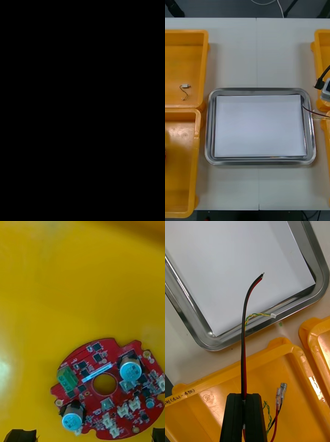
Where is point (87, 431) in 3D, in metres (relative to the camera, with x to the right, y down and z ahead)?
(0.005, 0.088, 0.229)

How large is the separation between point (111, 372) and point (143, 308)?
0.058m

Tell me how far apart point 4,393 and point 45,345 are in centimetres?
6.0

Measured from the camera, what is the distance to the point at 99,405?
8.52 inches

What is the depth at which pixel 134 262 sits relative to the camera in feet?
0.573

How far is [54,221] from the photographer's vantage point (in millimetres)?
165

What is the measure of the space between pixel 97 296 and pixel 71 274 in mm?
25

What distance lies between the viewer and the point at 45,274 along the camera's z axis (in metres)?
0.181

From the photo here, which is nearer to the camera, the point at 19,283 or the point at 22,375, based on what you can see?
the point at 19,283

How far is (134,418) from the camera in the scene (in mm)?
218

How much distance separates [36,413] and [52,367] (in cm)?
5.1

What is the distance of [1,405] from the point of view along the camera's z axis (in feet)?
0.757

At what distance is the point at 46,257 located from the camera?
17.5 cm

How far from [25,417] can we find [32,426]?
12 millimetres

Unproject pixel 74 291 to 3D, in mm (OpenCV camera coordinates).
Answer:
(-6, -29, 185)

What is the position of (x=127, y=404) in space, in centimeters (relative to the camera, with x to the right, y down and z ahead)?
(3.7, 6.0, 21.2)

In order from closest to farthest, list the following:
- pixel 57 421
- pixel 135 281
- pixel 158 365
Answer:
pixel 135 281, pixel 158 365, pixel 57 421

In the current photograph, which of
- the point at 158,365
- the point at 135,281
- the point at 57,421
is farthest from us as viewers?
the point at 57,421

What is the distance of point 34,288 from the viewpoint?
18.5cm

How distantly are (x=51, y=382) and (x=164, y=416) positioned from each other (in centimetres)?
10.7

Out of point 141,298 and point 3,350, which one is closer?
point 141,298

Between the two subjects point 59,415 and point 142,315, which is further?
point 59,415

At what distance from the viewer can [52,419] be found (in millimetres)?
236
